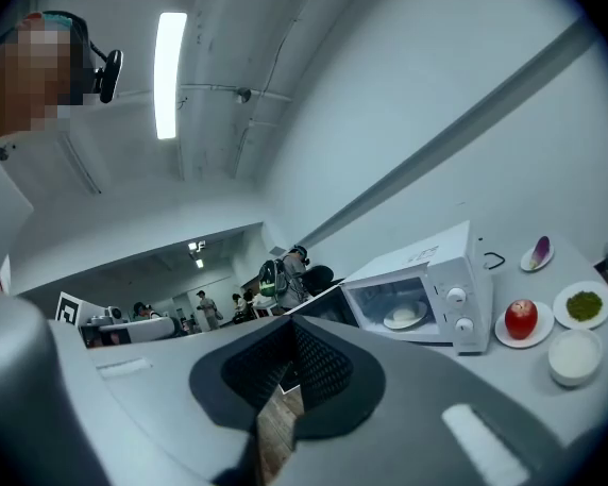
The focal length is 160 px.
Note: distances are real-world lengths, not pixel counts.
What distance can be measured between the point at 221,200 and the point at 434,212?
9.527 feet

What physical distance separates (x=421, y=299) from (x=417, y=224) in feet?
3.204

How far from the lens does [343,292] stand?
0.578 meters

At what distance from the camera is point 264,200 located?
2.942m

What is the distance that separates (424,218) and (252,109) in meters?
2.302

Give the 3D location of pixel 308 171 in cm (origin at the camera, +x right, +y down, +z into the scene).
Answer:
(6.2, -87.3, 185.8)

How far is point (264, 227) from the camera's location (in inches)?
112.67

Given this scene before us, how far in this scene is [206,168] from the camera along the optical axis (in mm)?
2441

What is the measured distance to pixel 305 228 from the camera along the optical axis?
2.223 m

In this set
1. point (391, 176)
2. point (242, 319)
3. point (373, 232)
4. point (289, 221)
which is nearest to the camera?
point (391, 176)

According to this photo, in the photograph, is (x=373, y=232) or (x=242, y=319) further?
(x=242, y=319)

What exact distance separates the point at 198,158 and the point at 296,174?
170.7 cm

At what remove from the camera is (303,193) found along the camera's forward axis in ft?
6.710

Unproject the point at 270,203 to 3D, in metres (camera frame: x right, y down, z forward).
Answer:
(-0.601, -0.708, 2.789)

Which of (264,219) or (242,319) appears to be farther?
(242,319)

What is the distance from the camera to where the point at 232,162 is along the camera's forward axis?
2568 millimetres

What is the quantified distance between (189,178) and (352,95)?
268.6 centimetres

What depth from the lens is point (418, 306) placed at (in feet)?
1.526

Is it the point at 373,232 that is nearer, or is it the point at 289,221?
the point at 373,232

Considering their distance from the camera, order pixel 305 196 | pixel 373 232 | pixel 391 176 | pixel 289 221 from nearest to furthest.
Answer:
1. pixel 391 176
2. pixel 373 232
3. pixel 305 196
4. pixel 289 221

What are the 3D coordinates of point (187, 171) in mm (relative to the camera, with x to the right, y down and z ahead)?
(-1893, -1153, 2116)

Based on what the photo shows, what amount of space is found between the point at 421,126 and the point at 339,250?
62.26 inches

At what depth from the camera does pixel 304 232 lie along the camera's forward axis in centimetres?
227.8
